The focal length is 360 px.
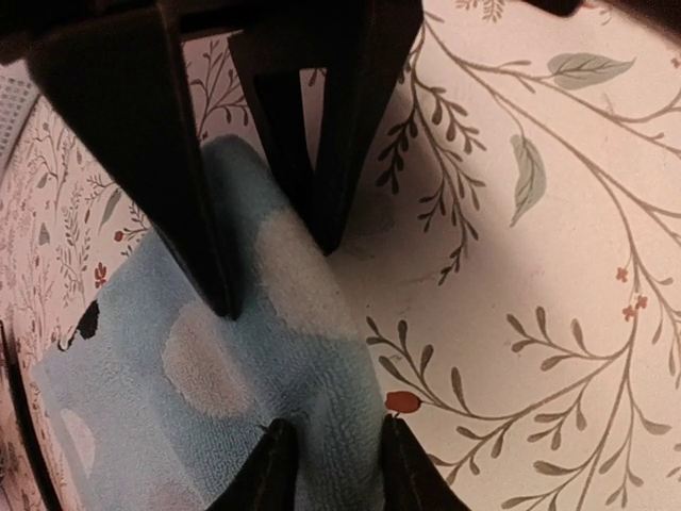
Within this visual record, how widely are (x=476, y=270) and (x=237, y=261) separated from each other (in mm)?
69

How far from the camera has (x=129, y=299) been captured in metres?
0.132

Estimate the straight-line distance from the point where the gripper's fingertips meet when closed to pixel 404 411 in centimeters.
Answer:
2.2

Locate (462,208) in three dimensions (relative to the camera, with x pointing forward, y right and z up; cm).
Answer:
(10.4, 3.7, 1.3)

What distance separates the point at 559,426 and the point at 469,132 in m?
0.094

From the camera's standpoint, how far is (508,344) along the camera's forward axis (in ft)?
0.306

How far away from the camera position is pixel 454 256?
0.104m

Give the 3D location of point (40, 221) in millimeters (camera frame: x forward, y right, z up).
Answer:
(242, -258, 24)

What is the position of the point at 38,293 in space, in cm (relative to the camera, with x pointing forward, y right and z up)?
(22.9, -24.8, -3.6)

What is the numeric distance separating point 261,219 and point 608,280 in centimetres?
10.2

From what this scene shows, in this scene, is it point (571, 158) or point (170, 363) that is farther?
point (170, 363)

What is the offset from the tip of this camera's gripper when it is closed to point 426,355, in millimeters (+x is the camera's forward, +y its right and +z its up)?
(9, 26, 21)

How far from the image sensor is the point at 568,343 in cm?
8.6

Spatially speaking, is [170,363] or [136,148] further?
[170,363]

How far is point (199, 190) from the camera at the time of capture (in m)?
0.065

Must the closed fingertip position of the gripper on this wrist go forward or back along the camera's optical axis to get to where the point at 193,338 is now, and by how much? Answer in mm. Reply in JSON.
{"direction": "forward", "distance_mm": 25}

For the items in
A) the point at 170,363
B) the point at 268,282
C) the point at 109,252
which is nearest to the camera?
the point at 268,282

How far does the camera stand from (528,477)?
0.084 meters

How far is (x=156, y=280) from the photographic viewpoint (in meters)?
0.129

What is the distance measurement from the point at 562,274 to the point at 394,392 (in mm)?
61

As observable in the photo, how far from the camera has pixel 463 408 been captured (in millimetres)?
96

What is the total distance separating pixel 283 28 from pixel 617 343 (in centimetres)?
12.4

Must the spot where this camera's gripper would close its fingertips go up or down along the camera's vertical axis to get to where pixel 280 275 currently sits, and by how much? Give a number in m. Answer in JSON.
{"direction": "up", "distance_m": 0.045}

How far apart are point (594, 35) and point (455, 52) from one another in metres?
0.052

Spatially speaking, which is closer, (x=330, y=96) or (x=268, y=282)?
(x=330, y=96)

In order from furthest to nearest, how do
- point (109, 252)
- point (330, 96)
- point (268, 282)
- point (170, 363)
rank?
1. point (109, 252)
2. point (170, 363)
3. point (268, 282)
4. point (330, 96)

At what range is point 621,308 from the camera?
0.080 meters
